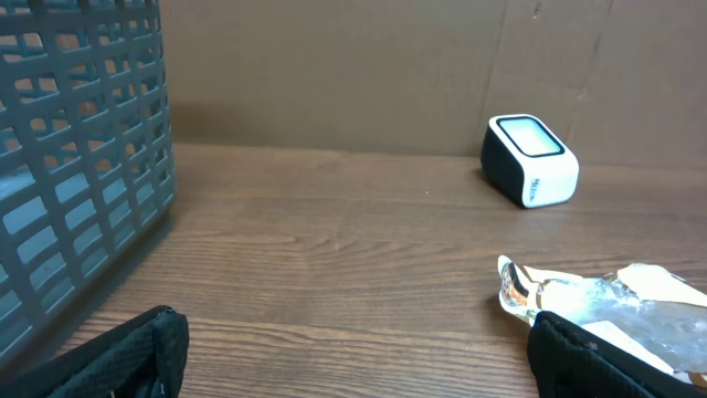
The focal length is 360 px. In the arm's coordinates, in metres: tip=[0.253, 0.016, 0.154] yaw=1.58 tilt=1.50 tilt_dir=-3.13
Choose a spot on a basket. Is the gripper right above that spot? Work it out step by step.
Basket: at (86, 165)
Where the gripper would land: below the picture
Gap right in the picture ≈ -0.192 m
Gap up in the picture ≈ 0.169 m
Picture right, in the arm's axes = (cos(yaw), sin(yaw)) = (cos(1.58), sin(1.58)) = (-0.009, 1.000)
Picture up, in the arm's axes = (-sin(yaw), cos(yaw)) = (-1.000, -0.009)
Move = gap right × picture right + gap up × picture up = -0.192 × (-0.009, 1.000) + 0.169 × (-1.000, -0.009) = (-0.167, -0.194) m
New position = tip + move = (0.253, 0.016) + (-0.167, -0.194) = (0.086, -0.178) m
Length of the move = √((-0.167)² + (-0.194)²) = 0.256 m
Lined up (within 0.02 m)? 0.256 ≥ 0.02, so no
